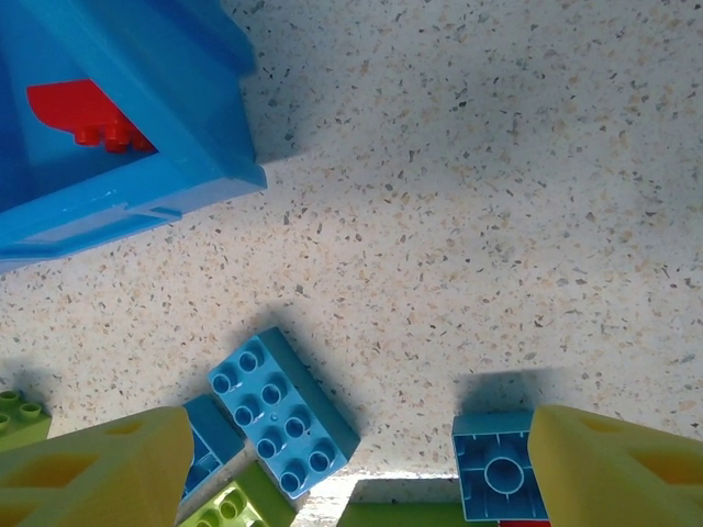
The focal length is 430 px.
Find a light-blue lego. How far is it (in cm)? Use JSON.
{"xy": [269, 392], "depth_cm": 17.4}
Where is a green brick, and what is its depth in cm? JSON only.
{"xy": [249, 502], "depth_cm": 18.2}
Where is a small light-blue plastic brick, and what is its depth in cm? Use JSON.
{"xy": [218, 444], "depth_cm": 18.6}
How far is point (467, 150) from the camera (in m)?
0.171
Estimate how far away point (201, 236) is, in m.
0.204
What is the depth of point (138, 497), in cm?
7.2
